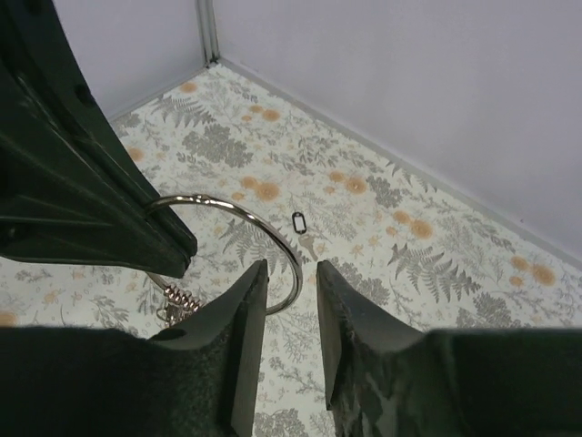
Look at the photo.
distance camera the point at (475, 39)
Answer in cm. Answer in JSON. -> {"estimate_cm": 52.8}
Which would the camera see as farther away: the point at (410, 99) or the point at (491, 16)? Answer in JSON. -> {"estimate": "point at (410, 99)"}
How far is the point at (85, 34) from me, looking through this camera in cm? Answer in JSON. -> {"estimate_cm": 67.6}
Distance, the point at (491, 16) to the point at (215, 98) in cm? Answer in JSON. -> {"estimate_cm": 56.0}
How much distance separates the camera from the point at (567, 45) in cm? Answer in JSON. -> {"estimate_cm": 46.6}
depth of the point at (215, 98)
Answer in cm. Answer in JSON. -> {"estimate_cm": 81.5}
